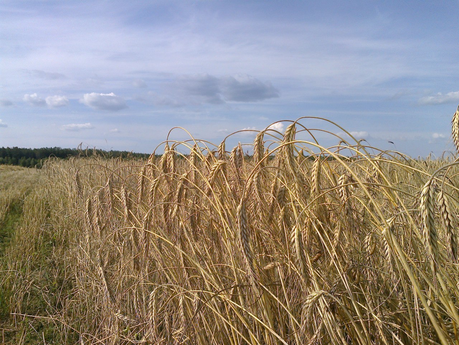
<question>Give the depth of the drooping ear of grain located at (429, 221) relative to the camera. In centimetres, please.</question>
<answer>The camera is 45.7 cm from the drooping ear of grain located at (429, 221).</answer>
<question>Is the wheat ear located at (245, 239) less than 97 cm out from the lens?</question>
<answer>Yes</answer>
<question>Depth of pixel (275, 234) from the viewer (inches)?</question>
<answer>About 29.5 in from the camera.</answer>
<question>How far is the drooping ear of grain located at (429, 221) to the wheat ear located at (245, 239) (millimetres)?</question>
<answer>It comes to 217 mm.</answer>
